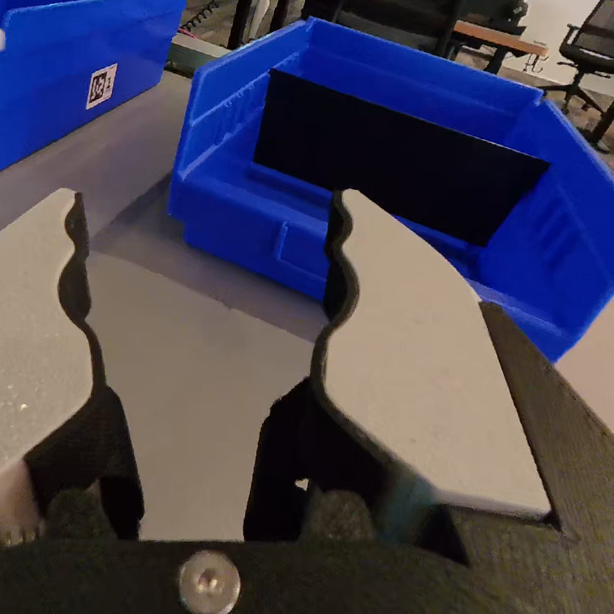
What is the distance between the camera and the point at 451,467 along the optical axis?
0.07 m

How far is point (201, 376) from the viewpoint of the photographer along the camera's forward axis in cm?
23.1

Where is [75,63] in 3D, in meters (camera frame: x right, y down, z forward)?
(-0.154, -0.163, 0.302)

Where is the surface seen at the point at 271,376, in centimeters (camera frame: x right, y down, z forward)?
(-2.0, 2.9, 24.7)

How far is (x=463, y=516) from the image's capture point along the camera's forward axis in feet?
0.23

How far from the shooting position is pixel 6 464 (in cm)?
6.2

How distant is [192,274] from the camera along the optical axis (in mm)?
280

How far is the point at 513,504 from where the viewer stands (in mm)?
71

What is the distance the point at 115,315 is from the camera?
0.775 ft

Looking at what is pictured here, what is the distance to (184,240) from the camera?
0.29 metres

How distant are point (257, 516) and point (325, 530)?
0.458 feet

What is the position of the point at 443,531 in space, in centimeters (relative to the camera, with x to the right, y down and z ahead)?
(1.4, 2.5, 6.9)

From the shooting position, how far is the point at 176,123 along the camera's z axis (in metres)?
0.42
